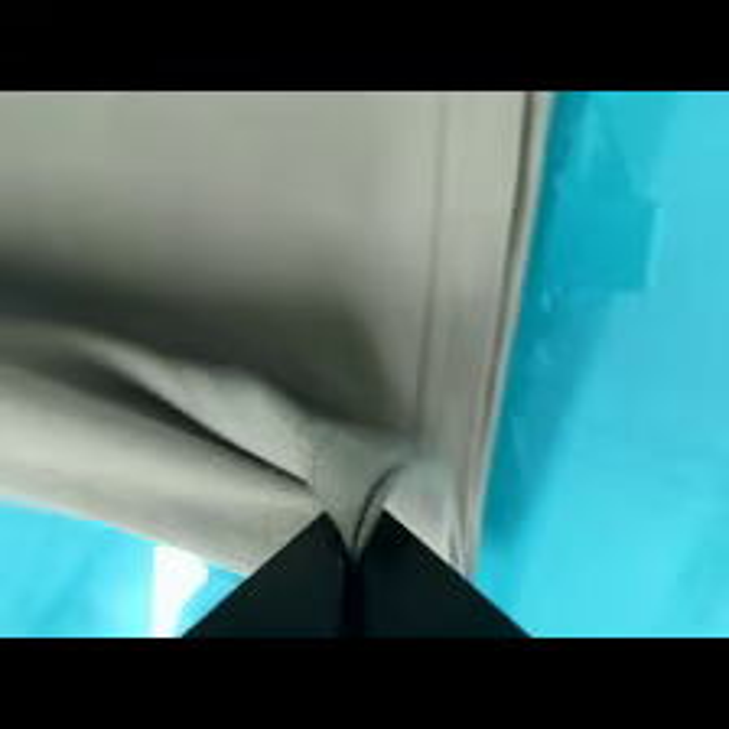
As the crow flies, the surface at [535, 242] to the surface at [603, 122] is 35 millimetres.
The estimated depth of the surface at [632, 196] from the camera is 204 millimetres.
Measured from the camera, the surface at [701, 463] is 233 millimetres away.
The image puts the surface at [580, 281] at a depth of 216 millimetres.
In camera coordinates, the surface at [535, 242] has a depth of 212 millimetres.
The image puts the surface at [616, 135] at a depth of 198 millimetres.
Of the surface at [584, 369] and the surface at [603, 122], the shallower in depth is the surface at [603, 122].
